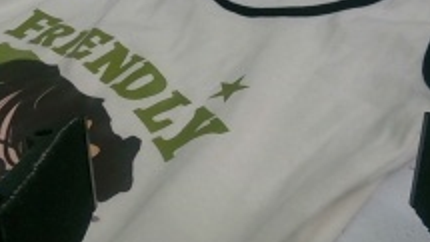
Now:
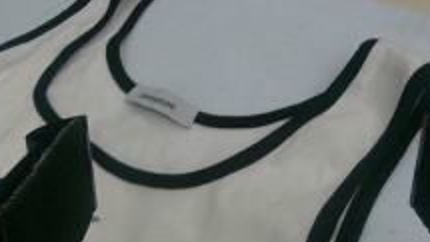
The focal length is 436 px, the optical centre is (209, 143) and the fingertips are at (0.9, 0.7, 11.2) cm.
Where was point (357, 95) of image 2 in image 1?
out of view
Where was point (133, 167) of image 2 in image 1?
[253, 7]
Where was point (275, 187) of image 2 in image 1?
[392, 18]
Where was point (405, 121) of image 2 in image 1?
out of view
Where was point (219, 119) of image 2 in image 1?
out of view
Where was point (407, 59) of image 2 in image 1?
out of view
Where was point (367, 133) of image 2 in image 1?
out of view
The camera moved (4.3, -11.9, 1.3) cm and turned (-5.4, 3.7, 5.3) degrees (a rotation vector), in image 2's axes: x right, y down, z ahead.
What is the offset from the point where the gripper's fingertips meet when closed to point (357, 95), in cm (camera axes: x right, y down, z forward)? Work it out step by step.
In image 1: out of view, so can't triangulate
Depth by eye ≈ 24.8 cm
Right of the camera = (x - centre x) × depth / focal length = (357 - 209) × 24.8 / 436 = 8.4 cm
Down from the camera = (y - centre y) × depth / focal length = (95 - 143) × 24.8 / 436 = -2.7 cm
Offset = (right, down, depth) - fingertips = (8.4, -2.7, 24.8) - (0.9, 0.7, 11.2) = (7.5, -3.4, 13.6) cm
Would closing now pinch that exact spot? no
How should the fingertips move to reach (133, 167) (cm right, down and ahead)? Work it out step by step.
In image 1: (253, 7)
Lens distortion: small
Corrected for the turn = (253, 7) rotated by (5.4, -3.7, -5.3) degrees = (211, -41)
Shift in y = -41 - 167 = -208 px
Pixels from centre = -41 - 143 = -184 px
Depth = (focal length × move down - pixels from centre × move ahead) / shift = (436 × (-11.9) - (-184) × 1.3) / (-208) = (-5188.4 - (-239.2)) / (-208) = -4949.2 / (-208) = 23.8 cm
Right of the camera = (x - centre x) × depth / focal length = (133 - 209) × 23.8 / 436 = -4.1 cm
Down from the camera = (y - centre y) × depth / focal length = (167 - 143) × 23.8 / 436 = 1.3 cm
Offset = (right, down, depth) - fingertips = (-4.1, 1.3, 23.8) - (0.9, 0.7, 11.2) = (-5.0, 0.6, 12.6) cm
Would closing now pinch that exact spot? no
